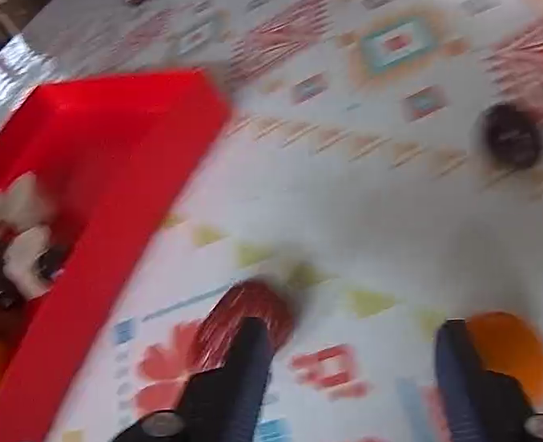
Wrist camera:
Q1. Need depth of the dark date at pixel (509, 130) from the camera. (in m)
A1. 0.166 metres

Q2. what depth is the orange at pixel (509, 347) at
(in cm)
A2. 12.0 centimetres

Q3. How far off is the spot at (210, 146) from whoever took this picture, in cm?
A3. 27.6 centimetres

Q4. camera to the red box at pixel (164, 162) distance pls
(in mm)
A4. 252 millimetres

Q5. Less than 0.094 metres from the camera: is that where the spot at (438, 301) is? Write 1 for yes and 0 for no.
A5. 0

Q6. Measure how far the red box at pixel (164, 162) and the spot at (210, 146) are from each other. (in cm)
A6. 3.4 centimetres

